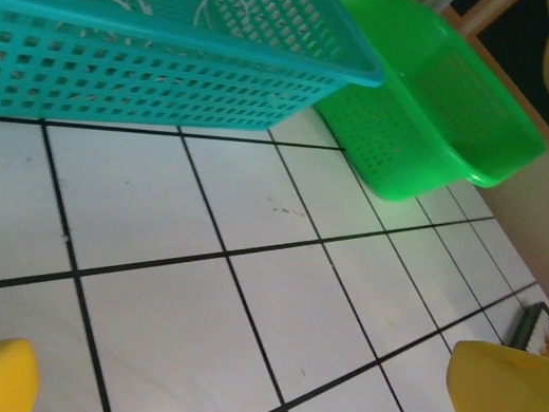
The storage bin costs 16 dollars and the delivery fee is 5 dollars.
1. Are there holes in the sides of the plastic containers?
Yes, their sides have many small holes.
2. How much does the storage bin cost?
The storage bin costs 16 dollars.
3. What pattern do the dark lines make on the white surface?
A grid of tiles
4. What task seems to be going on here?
Possibly moving items between containers
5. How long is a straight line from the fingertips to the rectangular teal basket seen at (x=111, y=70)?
18.2 centimetres
